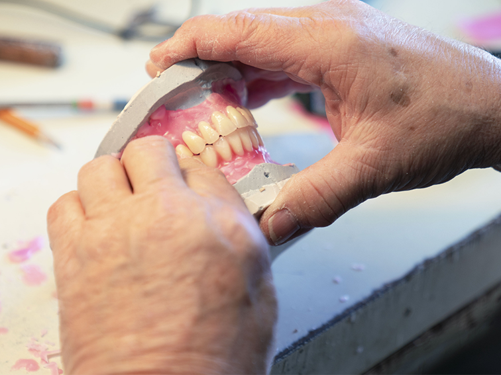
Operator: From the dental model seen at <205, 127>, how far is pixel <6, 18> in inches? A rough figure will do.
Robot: about 10 in
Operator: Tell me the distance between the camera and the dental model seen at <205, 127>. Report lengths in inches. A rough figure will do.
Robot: about 10 in
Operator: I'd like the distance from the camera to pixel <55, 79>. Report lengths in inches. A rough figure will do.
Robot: about 15 in
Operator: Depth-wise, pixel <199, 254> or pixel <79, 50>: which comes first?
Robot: pixel <199, 254>
